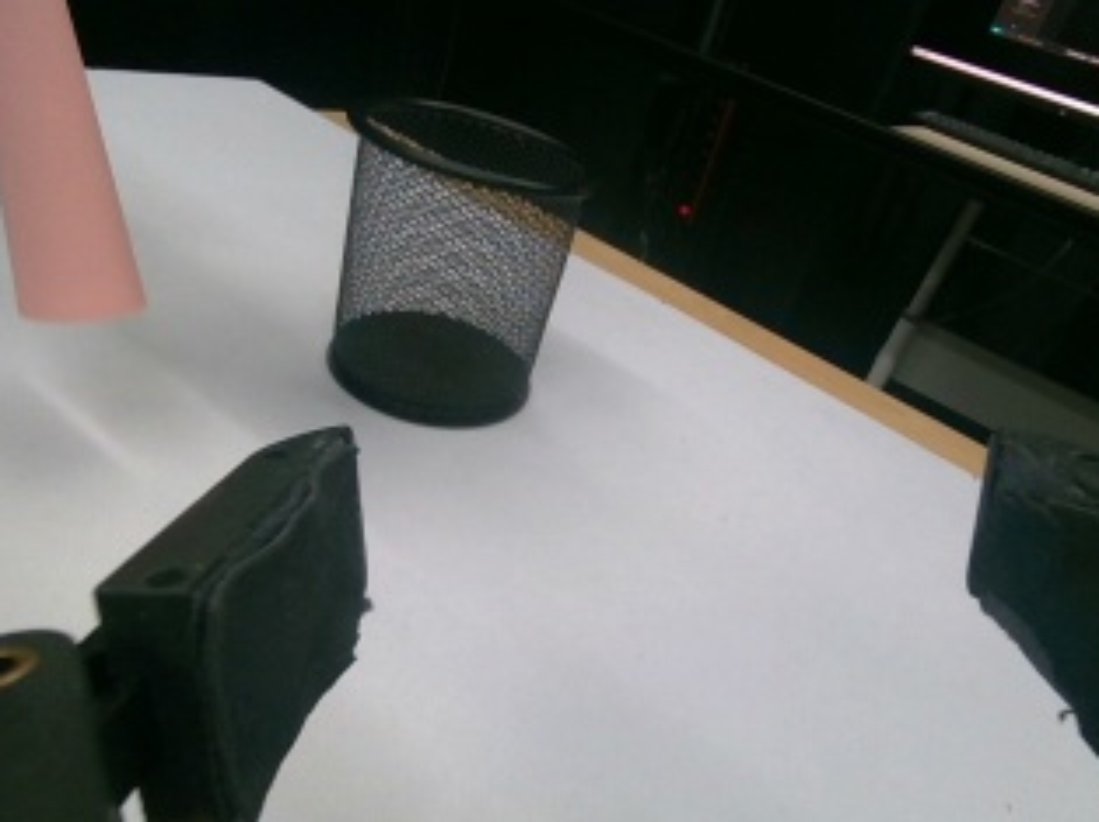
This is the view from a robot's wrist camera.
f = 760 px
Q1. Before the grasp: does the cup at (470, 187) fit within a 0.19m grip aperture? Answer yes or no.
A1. yes

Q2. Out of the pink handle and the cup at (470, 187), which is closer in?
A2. the pink handle

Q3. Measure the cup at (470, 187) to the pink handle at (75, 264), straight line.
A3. 0.109m

